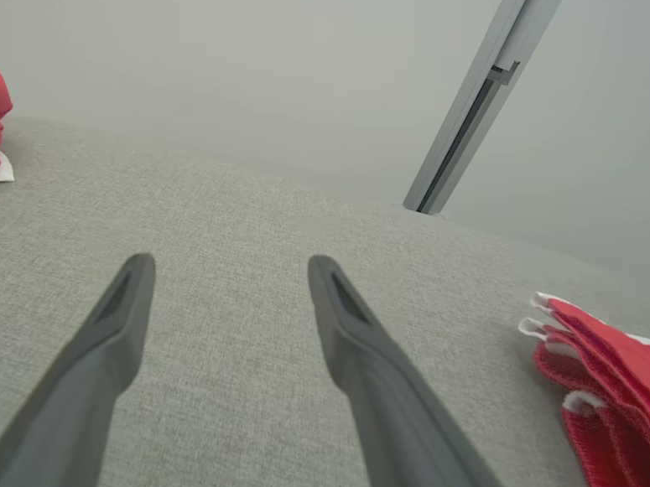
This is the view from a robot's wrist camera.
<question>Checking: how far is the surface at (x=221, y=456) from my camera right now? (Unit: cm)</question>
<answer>16.3</answer>
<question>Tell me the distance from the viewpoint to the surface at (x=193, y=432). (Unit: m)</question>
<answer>0.166</answer>
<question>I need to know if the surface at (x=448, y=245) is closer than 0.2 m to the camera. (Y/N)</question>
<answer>N</answer>
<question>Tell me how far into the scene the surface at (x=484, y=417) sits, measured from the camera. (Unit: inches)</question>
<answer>8.9</answer>
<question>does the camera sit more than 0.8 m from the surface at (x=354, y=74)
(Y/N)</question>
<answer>N</answer>
